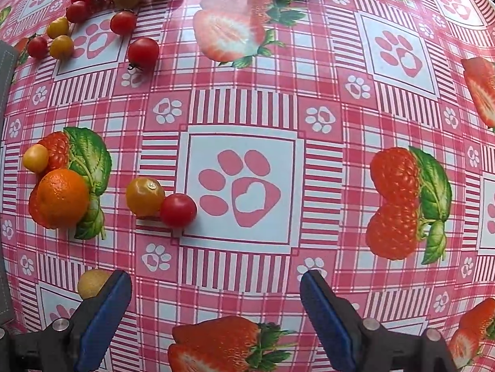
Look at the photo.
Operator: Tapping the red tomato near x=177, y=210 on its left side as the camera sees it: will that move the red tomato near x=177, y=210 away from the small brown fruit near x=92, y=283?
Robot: Yes.
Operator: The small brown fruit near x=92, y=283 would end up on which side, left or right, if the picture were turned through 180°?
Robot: Right.
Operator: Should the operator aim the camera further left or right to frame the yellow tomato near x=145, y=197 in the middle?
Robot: Left.
